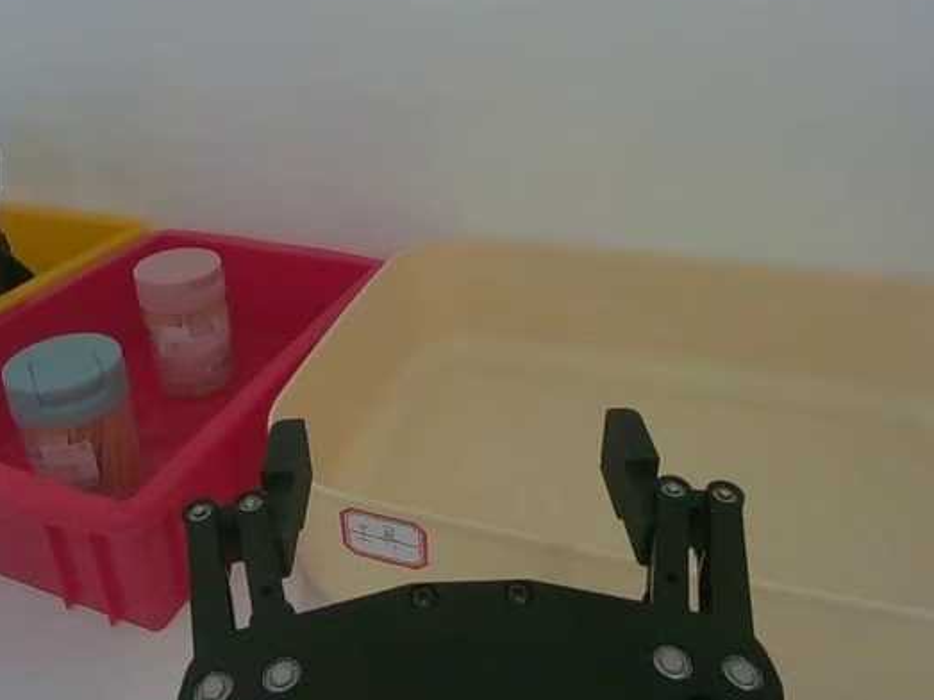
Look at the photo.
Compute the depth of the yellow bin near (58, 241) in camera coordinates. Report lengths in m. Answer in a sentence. The distance between the lens and the yellow bin near (58, 241) is 0.534 m.
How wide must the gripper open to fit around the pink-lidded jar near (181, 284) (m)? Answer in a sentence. From the image, the width of the pink-lidded jar near (181, 284) is estimated at 0.045 m.
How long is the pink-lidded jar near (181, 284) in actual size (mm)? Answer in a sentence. The physical length of the pink-lidded jar near (181, 284) comes to roughly 91 mm.
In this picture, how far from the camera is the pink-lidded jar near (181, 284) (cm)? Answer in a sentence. Looking through the camera, the pink-lidded jar near (181, 284) is about 39.4 cm away.
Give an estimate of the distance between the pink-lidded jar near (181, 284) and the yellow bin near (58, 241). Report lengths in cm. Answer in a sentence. The actual distance between the pink-lidded jar near (181, 284) and the yellow bin near (58, 241) is close to 20.4 cm.
